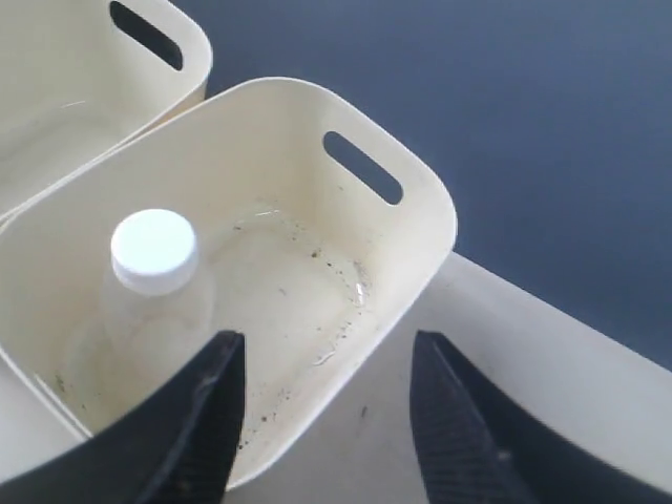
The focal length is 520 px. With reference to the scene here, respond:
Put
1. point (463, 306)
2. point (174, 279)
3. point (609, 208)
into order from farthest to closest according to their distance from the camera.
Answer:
1. point (463, 306)
2. point (609, 208)
3. point (174, 279)

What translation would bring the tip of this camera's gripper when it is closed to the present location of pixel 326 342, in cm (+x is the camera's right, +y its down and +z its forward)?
(-0.6, 5.7, 28.7)

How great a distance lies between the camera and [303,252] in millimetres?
446

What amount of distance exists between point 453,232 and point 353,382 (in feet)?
0.512

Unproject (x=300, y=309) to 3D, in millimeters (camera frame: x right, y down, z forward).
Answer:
(-27, 64, 418)

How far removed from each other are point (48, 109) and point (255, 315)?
0.257 meters

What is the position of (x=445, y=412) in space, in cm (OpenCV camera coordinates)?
(2.0, 3.3, 9.4)

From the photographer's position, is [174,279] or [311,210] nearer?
[174,279]

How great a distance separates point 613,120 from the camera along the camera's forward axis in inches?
14.01

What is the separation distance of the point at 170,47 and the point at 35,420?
28.3 centimetres

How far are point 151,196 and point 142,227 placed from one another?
0.276 ft

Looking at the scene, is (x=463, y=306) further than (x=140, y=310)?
Yes

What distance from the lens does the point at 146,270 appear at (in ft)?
0.810

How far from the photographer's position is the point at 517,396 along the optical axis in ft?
1.403

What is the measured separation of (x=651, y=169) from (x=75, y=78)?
462 millimetres

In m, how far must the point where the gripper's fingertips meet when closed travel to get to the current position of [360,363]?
0.141

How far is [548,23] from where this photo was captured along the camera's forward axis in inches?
13.19

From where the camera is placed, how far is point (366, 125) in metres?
0.359

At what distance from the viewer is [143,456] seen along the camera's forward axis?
0.225ft

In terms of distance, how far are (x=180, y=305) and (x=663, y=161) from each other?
33.0 centimetres

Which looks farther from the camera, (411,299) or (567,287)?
(567,287)

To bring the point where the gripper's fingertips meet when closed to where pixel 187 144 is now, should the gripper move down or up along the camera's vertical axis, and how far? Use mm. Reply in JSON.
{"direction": "up", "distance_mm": 87}

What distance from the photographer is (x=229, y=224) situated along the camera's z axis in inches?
17.31

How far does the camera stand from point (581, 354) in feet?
1.521

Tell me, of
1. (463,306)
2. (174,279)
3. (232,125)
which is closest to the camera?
(174,279)

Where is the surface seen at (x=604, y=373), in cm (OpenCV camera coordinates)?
(23.6, 12.6, 45.8)

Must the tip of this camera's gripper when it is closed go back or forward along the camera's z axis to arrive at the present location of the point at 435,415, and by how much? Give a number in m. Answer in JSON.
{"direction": "back", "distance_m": 0.020}
